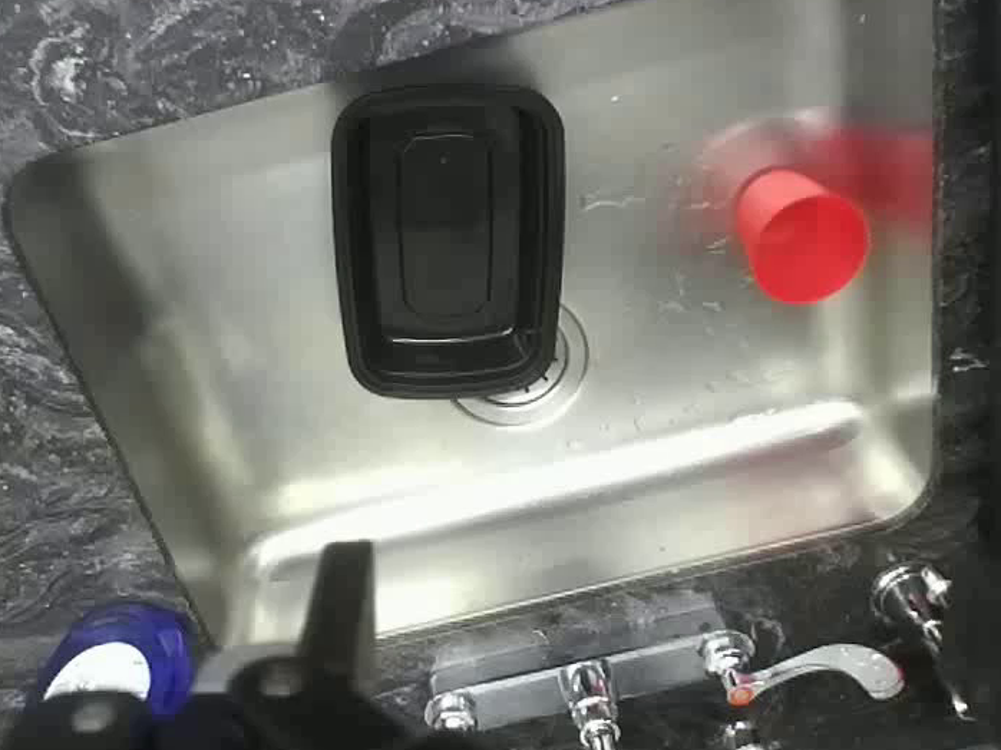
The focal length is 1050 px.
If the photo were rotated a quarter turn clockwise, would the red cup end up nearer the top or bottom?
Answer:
bottom
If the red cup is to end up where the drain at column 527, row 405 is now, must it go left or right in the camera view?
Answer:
left
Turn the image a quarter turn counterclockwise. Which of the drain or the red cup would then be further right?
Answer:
the drain
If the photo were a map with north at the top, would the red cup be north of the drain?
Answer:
yes
